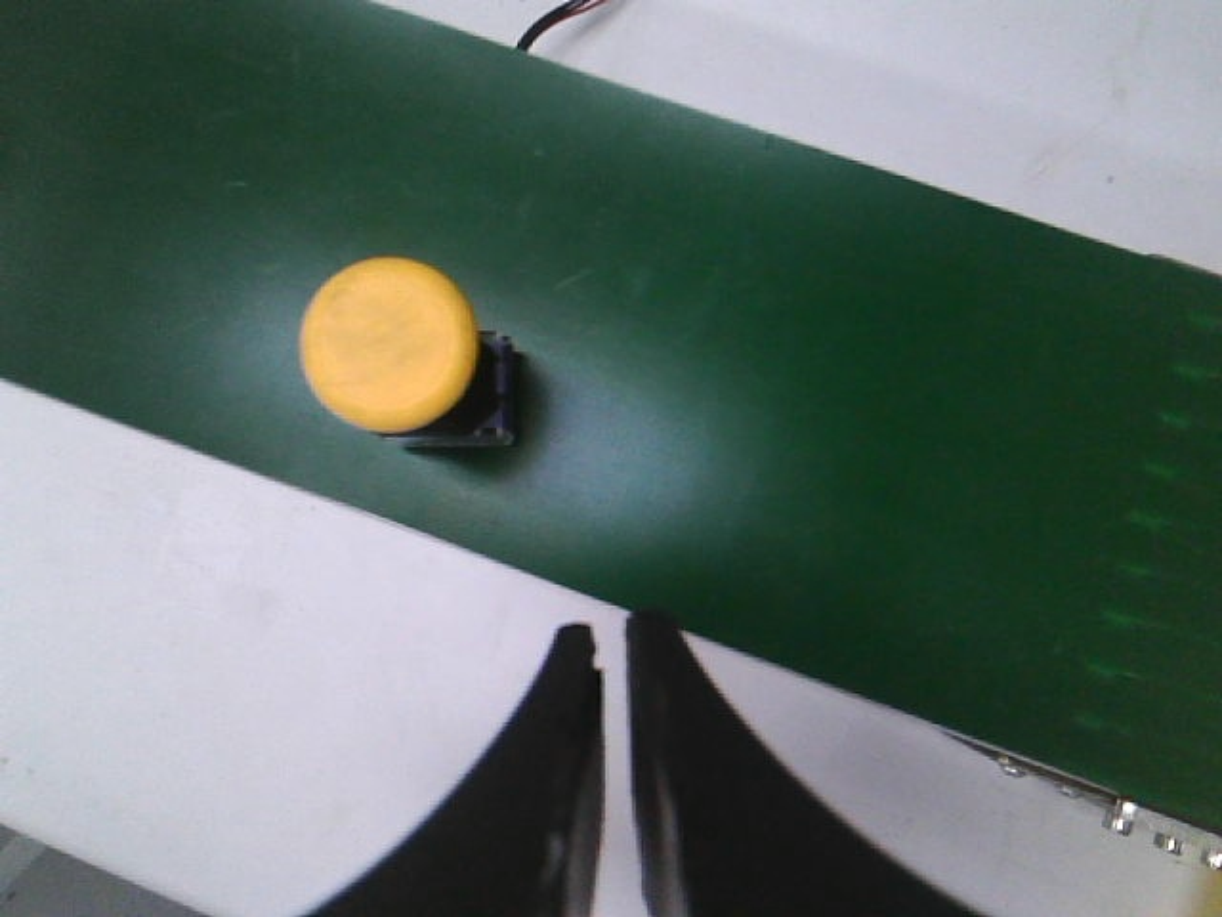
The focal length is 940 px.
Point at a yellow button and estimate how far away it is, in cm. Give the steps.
Position in the image: (388, 325)
Edges: (300, 345), (478, 345)
Size in pixels = 478 - 300 = 178 px
Actual size: about 3.5 cm
Distance = focal length * actual size / size in pixels = 940 * 3.5 / 178 = 18.5 cm
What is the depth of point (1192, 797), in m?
0.254
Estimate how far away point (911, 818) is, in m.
0.322
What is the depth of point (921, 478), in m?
0.267
